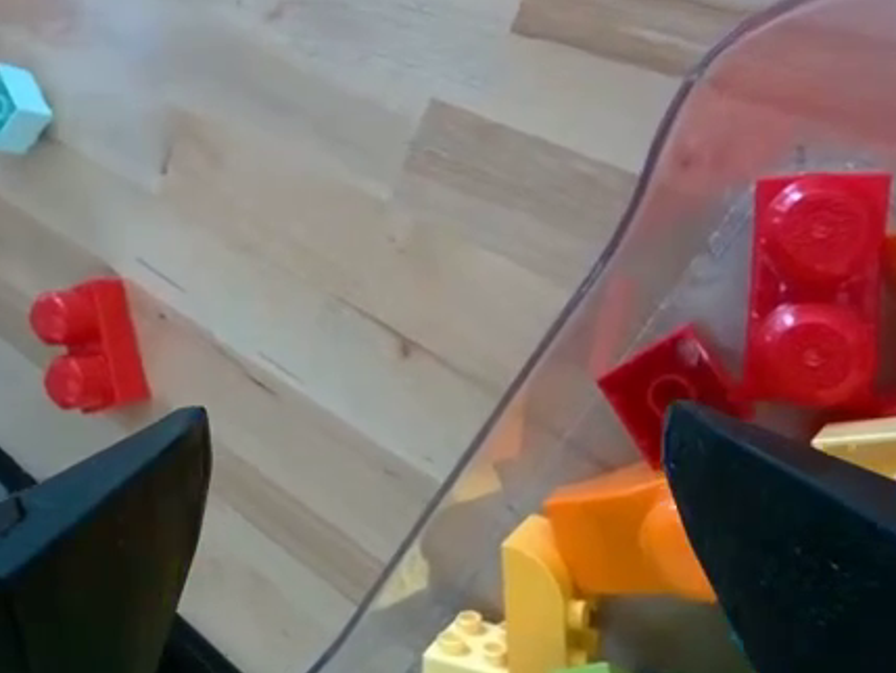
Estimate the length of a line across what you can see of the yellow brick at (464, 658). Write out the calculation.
Physical size ≈ 2.9 cm
Edge pixels: (422, 658), (506, 658)
Size in pixels = 506 - 422 = 84 px
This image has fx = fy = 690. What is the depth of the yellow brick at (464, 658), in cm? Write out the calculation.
Depth = focal length * physical size / size in pixels = 690 * 2.9 / 84 = 23.8 cm
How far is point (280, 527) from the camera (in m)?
0.308
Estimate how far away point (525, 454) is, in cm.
25.0
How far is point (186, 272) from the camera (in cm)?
32.7
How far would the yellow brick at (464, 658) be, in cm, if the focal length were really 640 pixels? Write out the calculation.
Depth = focal length * physical size / size in pixels = 640 * 2.9 / 84 = 22.1 cm
